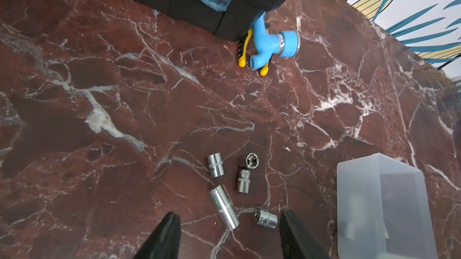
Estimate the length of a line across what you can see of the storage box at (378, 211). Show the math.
Physical size: about 13.3 cm
Endpoints: (337, 217), (428, 205)
Apparent size = sqrt((428 - 337)^2 + (217 - 205)^2) = 92 px
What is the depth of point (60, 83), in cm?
20.7
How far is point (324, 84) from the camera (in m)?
0.38
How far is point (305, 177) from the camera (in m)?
0.30
